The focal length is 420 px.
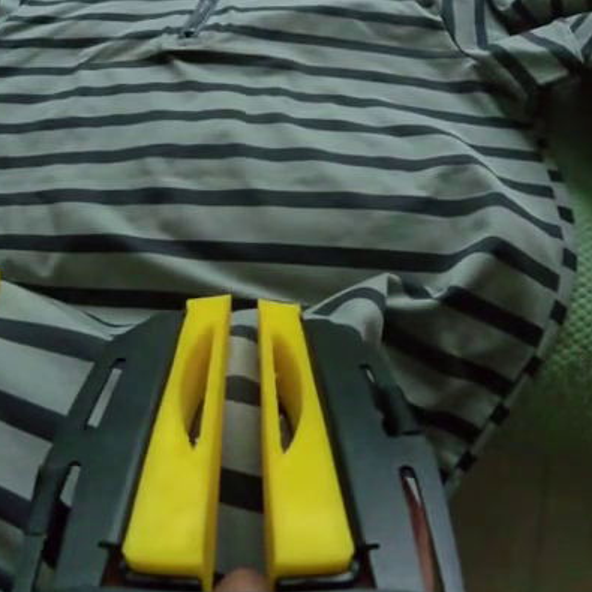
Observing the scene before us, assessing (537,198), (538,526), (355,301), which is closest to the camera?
(355,301)

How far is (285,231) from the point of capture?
0.800ft

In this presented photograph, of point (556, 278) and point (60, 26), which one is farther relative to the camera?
point (60, 26)

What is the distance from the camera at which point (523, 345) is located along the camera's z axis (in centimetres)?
22.6

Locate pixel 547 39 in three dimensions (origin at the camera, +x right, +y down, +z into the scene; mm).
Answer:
(197, -196, 261)

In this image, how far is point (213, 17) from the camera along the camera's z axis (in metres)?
0.324

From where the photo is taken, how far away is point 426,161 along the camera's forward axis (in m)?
0.259

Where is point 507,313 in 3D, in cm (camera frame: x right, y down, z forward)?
(12.0, 0.9, 22.2)

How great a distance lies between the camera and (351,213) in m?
0.245

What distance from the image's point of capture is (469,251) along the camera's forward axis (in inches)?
8.81

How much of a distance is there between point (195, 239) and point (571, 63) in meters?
0.291

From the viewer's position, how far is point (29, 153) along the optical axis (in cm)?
27.4

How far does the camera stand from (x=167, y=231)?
0.807 feet

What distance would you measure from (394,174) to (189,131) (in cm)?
14.0

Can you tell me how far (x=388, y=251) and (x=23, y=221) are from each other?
0.247m

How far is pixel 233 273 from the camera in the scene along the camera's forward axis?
0.786ft

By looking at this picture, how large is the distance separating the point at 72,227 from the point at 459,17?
37.0 centimetres

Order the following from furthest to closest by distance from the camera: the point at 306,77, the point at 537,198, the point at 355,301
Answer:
the point at 306,77, the point at 537,198, the point at 355,301

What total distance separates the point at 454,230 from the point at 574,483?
2.352 feet

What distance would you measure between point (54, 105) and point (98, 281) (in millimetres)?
173

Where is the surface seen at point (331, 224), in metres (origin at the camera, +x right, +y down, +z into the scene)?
(0.021, -0.042, 0.244)

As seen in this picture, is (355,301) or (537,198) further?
(537,198)
